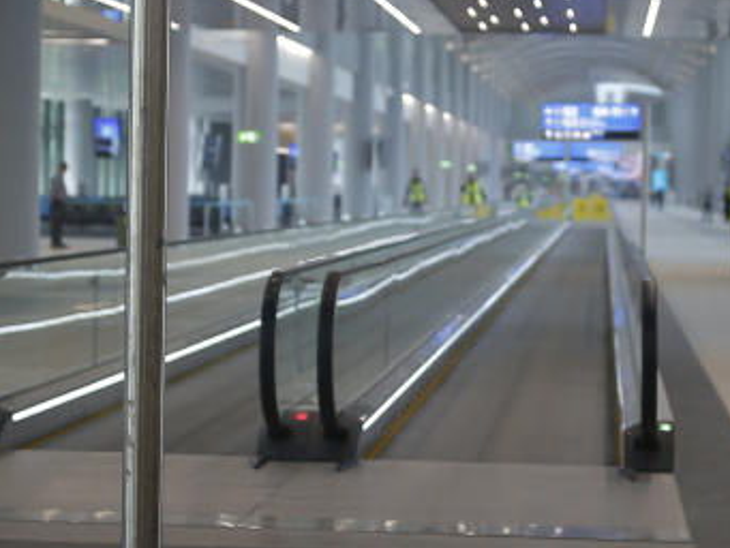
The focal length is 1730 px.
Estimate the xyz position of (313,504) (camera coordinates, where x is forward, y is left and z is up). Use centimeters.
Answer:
(803, 24, -107)

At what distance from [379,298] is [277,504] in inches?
161

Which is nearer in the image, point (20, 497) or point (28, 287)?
point (20, 497)

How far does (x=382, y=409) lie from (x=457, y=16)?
19190 millimetres

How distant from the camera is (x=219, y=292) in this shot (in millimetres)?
16101

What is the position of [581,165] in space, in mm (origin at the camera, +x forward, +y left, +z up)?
(78600, -9847, 4915)

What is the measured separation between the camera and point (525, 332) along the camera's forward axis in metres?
17.9

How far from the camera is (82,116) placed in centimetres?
5991

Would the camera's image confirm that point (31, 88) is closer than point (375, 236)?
Yes

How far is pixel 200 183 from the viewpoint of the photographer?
64.6 m

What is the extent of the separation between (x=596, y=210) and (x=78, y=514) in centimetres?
4717

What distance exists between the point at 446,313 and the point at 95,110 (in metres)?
45.7

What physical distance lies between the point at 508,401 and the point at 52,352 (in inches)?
131

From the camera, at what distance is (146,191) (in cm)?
589

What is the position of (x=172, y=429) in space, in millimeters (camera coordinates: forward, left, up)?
(10733, 1192, -962)

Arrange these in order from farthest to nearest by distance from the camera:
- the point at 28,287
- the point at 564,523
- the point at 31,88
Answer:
the point at 31,88 → the point at 28,287 → the point at 564,523

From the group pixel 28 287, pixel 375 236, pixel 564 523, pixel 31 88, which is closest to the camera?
pixel 564 523

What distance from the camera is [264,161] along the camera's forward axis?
42180mm

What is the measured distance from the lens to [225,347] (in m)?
14.9

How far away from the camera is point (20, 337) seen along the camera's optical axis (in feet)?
34.8

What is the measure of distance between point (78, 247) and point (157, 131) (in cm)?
2877

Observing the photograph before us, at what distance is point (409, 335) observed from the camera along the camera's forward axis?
44.5 feet
